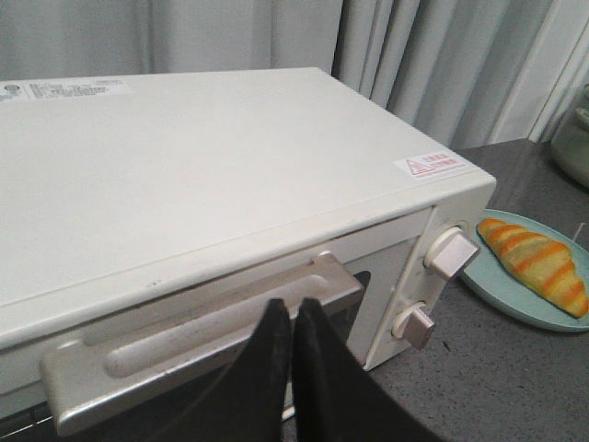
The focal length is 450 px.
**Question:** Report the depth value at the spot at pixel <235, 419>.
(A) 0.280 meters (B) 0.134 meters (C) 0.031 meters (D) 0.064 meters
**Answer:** (D)

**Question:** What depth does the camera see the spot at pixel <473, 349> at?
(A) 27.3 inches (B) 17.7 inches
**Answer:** (B)

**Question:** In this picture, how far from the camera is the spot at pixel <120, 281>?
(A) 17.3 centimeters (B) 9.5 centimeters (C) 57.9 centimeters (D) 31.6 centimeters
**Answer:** (A)

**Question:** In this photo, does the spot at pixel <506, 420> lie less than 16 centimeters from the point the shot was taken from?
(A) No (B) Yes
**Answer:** (A)

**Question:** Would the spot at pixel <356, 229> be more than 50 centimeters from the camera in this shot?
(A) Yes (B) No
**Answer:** (B)

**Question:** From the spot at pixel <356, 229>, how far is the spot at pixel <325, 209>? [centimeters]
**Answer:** 2.0 centimeters

